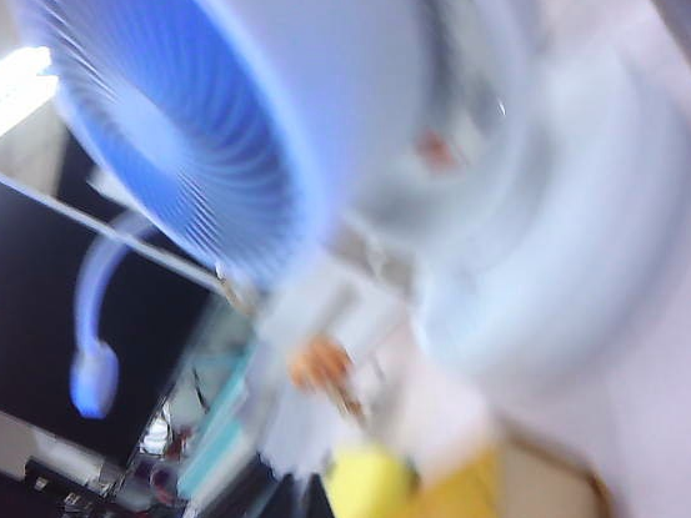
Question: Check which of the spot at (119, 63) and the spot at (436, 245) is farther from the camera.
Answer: The spot at (436, 245).

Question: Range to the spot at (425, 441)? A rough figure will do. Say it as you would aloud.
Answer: Seventeen inches.

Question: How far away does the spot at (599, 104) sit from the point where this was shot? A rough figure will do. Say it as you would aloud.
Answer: Twelve inches.

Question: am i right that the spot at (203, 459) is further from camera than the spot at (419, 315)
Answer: Yes.

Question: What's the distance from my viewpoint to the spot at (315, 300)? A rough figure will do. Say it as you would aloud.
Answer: Twenty-five inches.

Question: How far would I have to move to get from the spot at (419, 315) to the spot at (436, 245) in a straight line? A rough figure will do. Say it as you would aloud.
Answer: Three inches.

